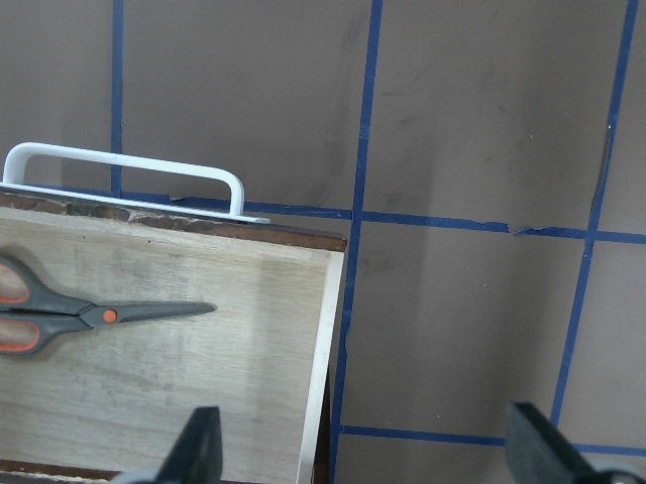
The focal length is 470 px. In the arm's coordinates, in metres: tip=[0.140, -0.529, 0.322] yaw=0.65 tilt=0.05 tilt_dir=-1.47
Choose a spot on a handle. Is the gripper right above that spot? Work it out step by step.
Handle: pixel (21, 151)
Spot straight below the gripper: (345, 257)
Offset right in the image ~ -0.222 m
Offset up in the image ~ 0.103 m
Image right, in the arm's axes = (cos(yaw), sin(yaw)) = (cos(0.65), sin(0.65)) = (0.796, 0.605)
Image up, in the arm's axes = (-sin(yaw), cos(yaw)) = (-0.605, 0.796)
Move = offset right * image right + offset up * image up = -0.222 * (0.796, 0.605) + 0.103 * (-0.605, 0.796) = (-0.239, -0.052) m
Target = tip + move = (0.140, -0.529) + (-0.239, -0.052) = (-0.099, -0.581) m
Length of the move = sqrt((-0.239)**2 + (-0.052)**2) = 0.245 m
Lined up (within 0.02 m)? 0.245 >= 0.02, so no
